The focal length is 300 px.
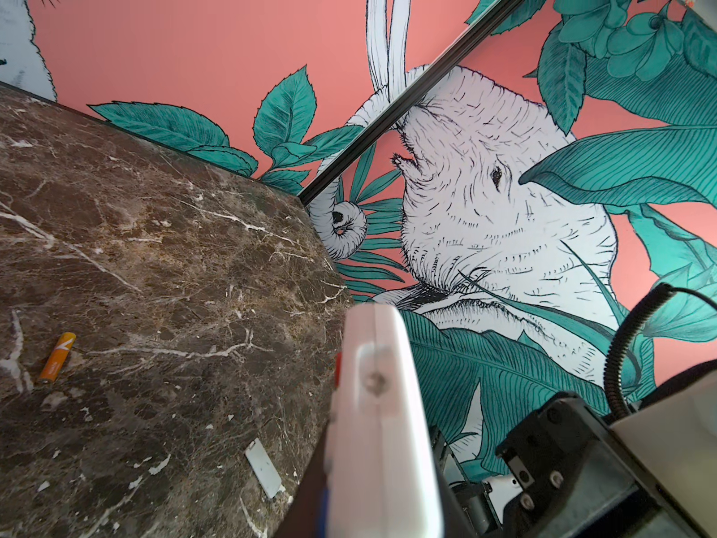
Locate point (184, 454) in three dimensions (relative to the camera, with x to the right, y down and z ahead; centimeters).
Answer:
(-17.6, 17.6, 31.9)

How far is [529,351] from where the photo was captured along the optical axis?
2.324 ft

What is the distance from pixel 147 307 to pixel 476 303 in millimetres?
678

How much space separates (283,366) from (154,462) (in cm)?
20.9

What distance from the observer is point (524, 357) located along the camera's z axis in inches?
28.08

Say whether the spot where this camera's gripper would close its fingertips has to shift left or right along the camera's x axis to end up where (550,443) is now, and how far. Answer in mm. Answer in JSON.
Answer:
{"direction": "right", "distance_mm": 43}

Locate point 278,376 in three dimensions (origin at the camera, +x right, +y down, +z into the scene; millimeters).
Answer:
(-122, 152, 472)

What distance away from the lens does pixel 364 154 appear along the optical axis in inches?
35.75

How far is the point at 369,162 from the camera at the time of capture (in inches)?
35.43

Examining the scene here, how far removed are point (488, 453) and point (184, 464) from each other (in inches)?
33.62

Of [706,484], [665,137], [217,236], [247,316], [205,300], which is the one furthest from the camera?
[665,137]

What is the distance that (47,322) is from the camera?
0.953 feet

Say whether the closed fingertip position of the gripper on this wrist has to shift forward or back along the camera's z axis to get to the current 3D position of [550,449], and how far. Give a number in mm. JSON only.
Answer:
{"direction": "back", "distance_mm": 24}

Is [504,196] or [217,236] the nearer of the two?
[217,236]

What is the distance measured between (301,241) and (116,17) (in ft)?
1.561

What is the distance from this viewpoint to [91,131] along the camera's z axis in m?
0.445

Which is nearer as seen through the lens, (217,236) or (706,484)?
(706,484)

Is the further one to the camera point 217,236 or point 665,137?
point 665,137

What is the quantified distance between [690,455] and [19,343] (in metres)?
0.453

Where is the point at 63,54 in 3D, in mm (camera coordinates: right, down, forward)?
(-399, -272, 416)

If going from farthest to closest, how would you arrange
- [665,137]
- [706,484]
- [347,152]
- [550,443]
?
[347,152]
[665,137]
[706,484]
[550,443]

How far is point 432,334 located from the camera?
2.657 ft

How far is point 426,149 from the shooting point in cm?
82.4

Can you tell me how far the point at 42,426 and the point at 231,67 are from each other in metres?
0.544

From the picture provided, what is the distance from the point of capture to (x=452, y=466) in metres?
0.742

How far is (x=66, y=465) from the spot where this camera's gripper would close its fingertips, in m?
0.297

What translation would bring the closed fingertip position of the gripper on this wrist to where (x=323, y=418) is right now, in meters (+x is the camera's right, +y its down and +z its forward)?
(-0.059, 0.178, 0.403)
